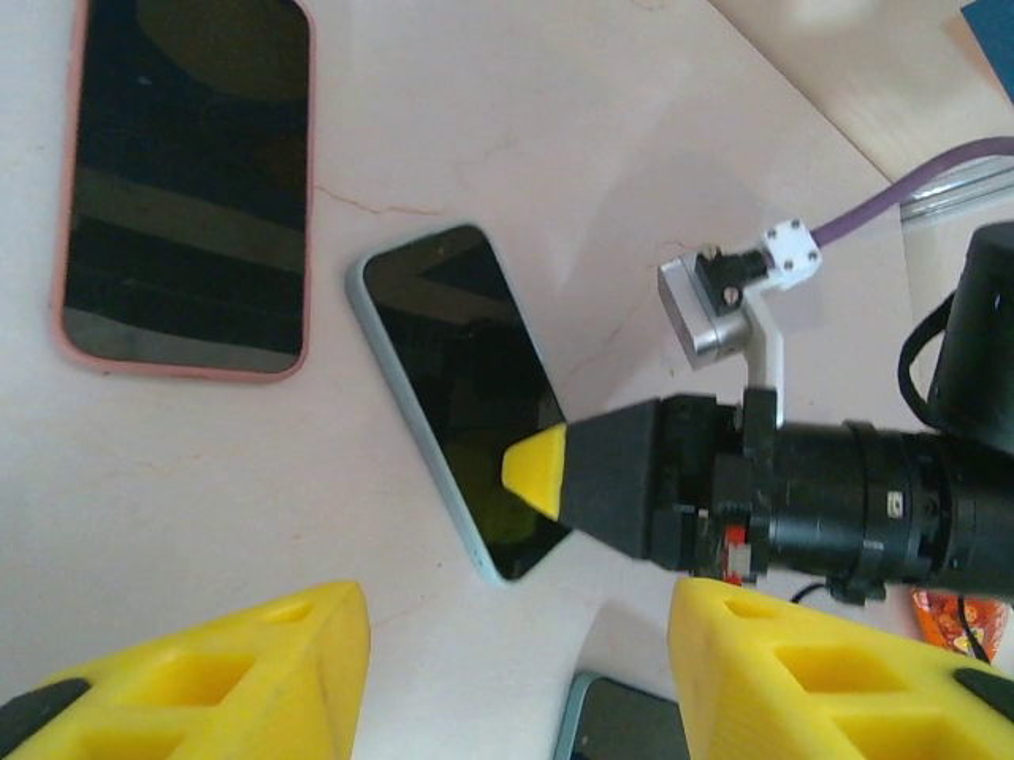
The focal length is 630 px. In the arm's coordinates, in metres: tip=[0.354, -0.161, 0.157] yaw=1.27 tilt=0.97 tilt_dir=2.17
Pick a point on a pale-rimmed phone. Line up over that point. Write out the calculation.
Pale-rimmed phone: pixel (452, 379)
Going straight down, the gripper lands at: (220, 577)
Error right in the picture ≈ 0.080 m
Error up in the picture ≈ 0.075 m
Picture right, in the arm's axes = (cos(yaw), sin(yaw)) = (cos(1.27), sin(1.27)) = (0.296, 0.955)
Picture up, in the arm's axes = (-sin(yaw), cos(yaw)) = (-0.955, 0.296)
Move = error right × picture right + error up × picture up = 0.080 × (0.296, 0.955) + 0.075 × (-0.955, 0.296) = (-0.048, 0.099) m
New position = tip + move = (0.354, -0.161) + (-0.048, 0.099) = (0.306, -0.062) m
Length of the move = √((-0.048)² + 0.099²) = 0.110 m
Already lined up (within 0.02 m)? 0.110 ≥ 0.02, so no
